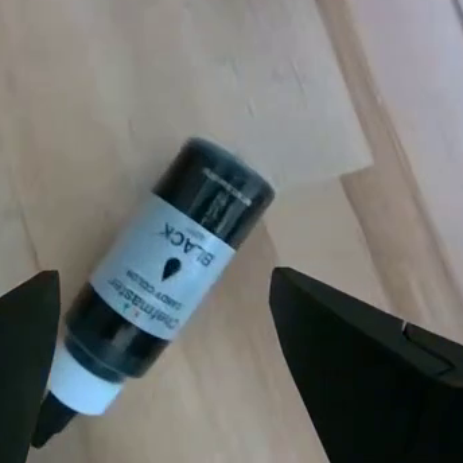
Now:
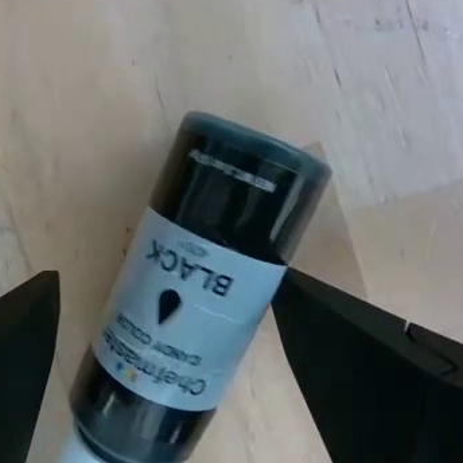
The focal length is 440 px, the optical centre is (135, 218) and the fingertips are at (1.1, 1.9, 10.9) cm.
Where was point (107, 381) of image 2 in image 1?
[99, 307]
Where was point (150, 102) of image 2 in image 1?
[122, 127]
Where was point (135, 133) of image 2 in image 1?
[110, 146]
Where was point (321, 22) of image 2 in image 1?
[238, 75]
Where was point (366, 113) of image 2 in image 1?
[270, 132]
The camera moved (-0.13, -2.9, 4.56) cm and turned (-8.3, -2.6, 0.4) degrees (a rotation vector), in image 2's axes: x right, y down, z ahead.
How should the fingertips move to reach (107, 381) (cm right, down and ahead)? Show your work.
Match in image 1: (99, 307)
Lens distortion: small
Without the rotation = (99, 307) rotated by (8.3, 2.6, -0.4) degrees = (120, 242)
Shift in y = 242 - 381 = -139 px
Pixels from centre = 242 - 218 = 24 px
Depth = (focal length * move down - pixels from centre * move ahead) / shift = (440 * (-2.9) - 24 * 4.56) / (-139) = (-1276 - 109.44) / (-139) = -1385.44 / (-139) = 10.0 cm
Right of the camera = (x - centre x) * depth / focal length = (107 - 135) * 10.0 / 440 = -0.6 cm
Down from the camera = (y - centre y) * depth / focal length = (381 - 218) * 10.0 / 440 = 3.7 cm
Offset = (right, down, depth) - fingertips = (-0.6, 3.7, 10.0) - (1.1, 1.9, 10.9) = (-1.7, 1.8, -0.9) cm
Between the fingers? maybe
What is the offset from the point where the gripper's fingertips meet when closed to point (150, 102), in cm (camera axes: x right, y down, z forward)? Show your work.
Match in image 1: (122, 127)
Lens distortion: small
Without the rotation = (122, 127) rotated by (8.3, 2.6, -0.4) degrees = (141, 58)
Shift in y = 58 - 102 = -44 px
Pixels from centre = 58 - 218 = -160 px
Depth = (focal length * move down - pixels from centre * move ahead) / shift = (440 * (-2.9) - (-160) * 4.56) / (-44) = (-1276 - (-729.6)) / (-44) = -546.4 / (-44) = 12.4 cm
Right of the camera = (x - centre x) * depth / focal length = (150 - 135) * 12.4 / 440 = 0.4 cm
Down from the camera = (y - centre y) * depth / focal length = (102 - 218) * 12.4 / 440 = -3.3 cm
Offset = (right, down, depth) - fingertips = (0.4, -3.3, 12.4) - (1.1, 1.9, 10.9) = (-0.7, -5.2, 1.5) cm
Between the fingers? no
